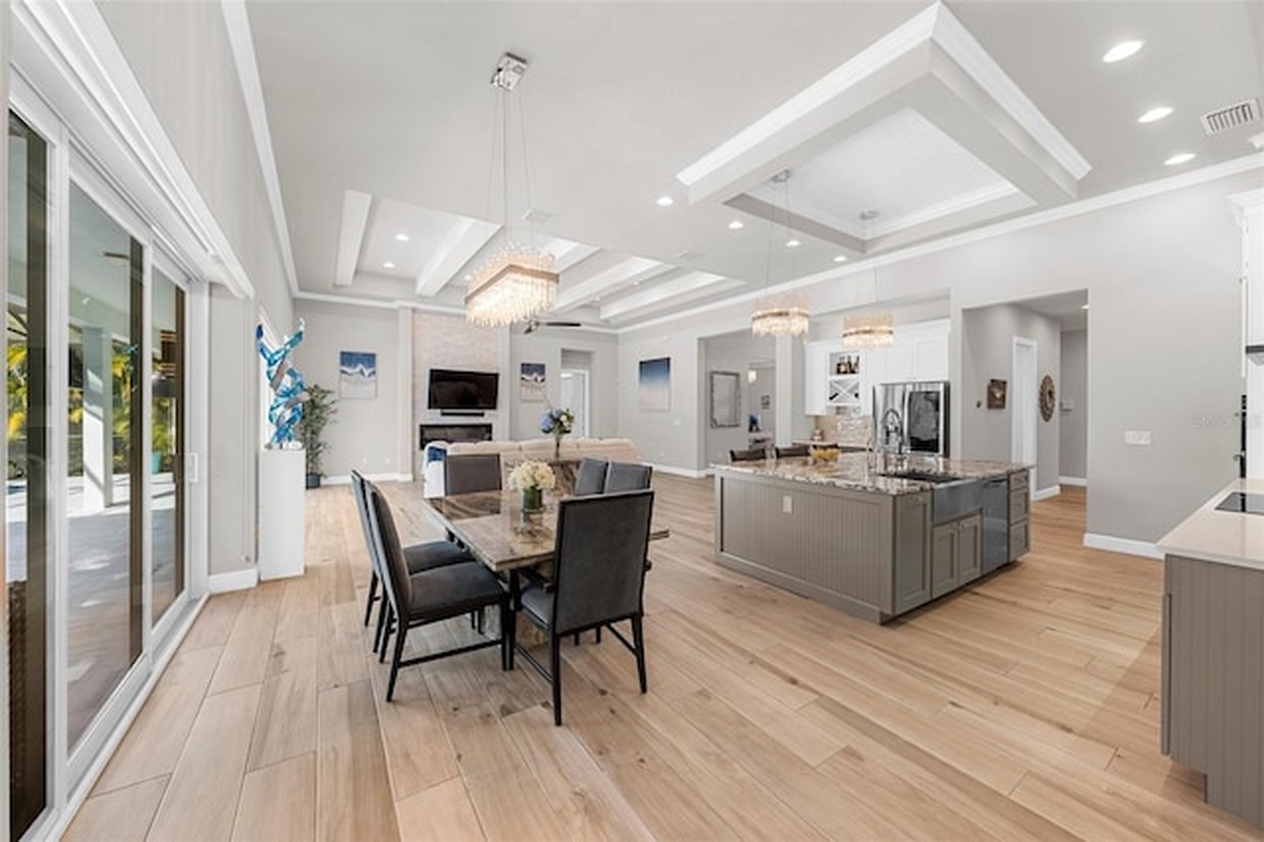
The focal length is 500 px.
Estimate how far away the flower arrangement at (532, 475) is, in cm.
272.0
